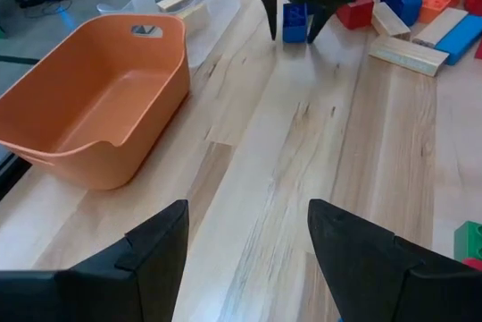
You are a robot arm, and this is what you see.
how far from the green block at (x=479, y=238) are the gripper tips right now
(A) 185mm
(B) 61mm
(C) 106mm
(D) 322mm
(A) 185mm
Which way, and how far, should the hand shift sideways to be centered on the orange tub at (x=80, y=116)?
(A) 188mm to the right
(B) 188mm to the left
(B) 188mm to the left
How far is the small blue block at (x=291, y=36) displaced vertically from the end effector's aim, in the end effector frame?
(A) 83mm down
(B) 83mm up
(B) 83mm up
